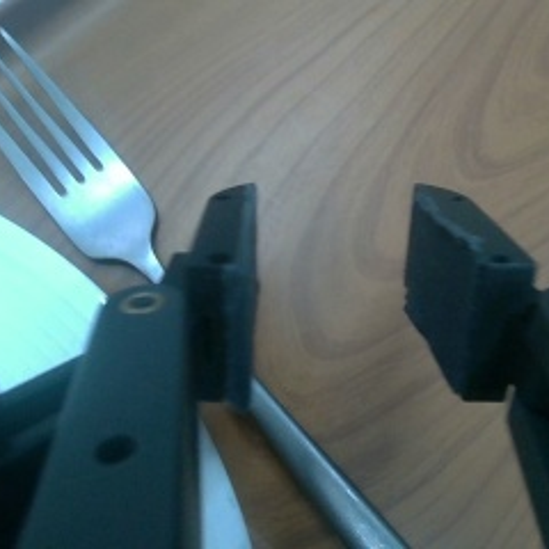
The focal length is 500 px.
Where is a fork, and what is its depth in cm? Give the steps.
Location: (97, 202)
Opposite edges: (31, 187), (97, 131)
Apparent size = sqrt((97 - 31)**2 + (187 - 131)**2) = 87 px
True size ~ 2.3 cm
Distance = focal length * true size / apparent size = 500 * 2.3 / 87 = 13.2 cm
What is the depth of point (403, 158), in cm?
14.9
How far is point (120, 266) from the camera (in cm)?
13.2
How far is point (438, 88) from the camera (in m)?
0.156
